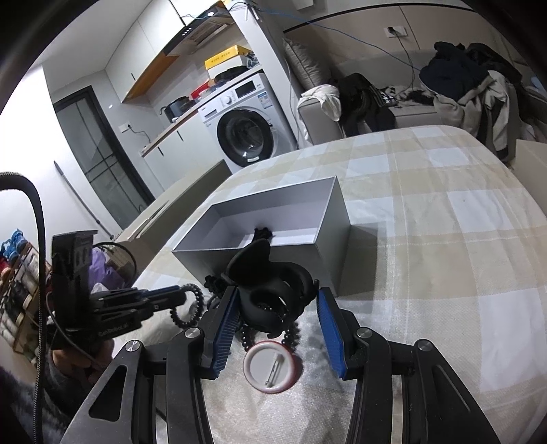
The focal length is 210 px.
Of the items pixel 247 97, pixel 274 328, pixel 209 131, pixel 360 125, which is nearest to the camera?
pixel 274 328

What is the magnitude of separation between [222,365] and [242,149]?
1.630m

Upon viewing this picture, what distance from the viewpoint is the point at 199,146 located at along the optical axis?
5.517 feet

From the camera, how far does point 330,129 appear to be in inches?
39.30

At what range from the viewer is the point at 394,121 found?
0.831 metres

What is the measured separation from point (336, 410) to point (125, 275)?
4.677 feet

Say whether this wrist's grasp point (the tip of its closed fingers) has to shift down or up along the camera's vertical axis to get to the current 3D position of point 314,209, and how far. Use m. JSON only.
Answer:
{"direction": "up", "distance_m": 0.068}

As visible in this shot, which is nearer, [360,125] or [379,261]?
[379,261]

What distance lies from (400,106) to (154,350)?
1329 mm

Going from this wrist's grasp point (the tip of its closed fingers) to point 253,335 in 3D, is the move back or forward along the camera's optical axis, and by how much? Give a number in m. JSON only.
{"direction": "forward", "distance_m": 0.046}

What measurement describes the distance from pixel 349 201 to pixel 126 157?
8.417 ft

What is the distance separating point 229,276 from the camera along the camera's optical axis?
0.366ft

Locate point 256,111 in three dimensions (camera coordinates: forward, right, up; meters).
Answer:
(1.189, -0.148, 0.813)

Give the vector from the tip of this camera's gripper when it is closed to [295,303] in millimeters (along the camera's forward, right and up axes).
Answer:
(-23, 7, 2)

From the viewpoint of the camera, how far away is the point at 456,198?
183 mm

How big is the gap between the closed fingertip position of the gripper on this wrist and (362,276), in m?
0.087

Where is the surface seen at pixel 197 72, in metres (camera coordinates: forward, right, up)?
(1.582, -0.868, 1.725)

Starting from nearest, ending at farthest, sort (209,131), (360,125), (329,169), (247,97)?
(329,169) < (360,125) < (247,97) < (209,131)

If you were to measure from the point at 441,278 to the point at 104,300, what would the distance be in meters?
0.347

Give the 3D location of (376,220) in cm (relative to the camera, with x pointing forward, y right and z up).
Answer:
(22.2, 11.0, 1.9)

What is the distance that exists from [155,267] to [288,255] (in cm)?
35.3

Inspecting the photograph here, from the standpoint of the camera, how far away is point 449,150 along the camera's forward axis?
0.848ft

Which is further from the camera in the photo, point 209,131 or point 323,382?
point 209,131

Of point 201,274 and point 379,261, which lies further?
point 201,274

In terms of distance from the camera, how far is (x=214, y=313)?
89 mm

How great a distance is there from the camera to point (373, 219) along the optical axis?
0.226 metres

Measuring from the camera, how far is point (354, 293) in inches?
6.60
